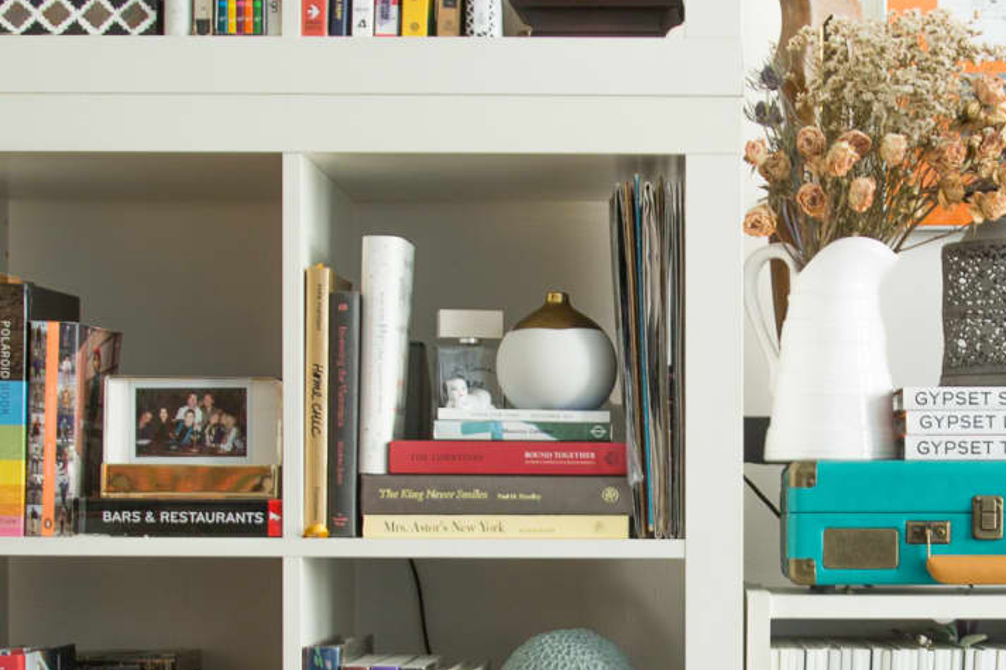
measured depth of the dried flower arrangement = 5 ft
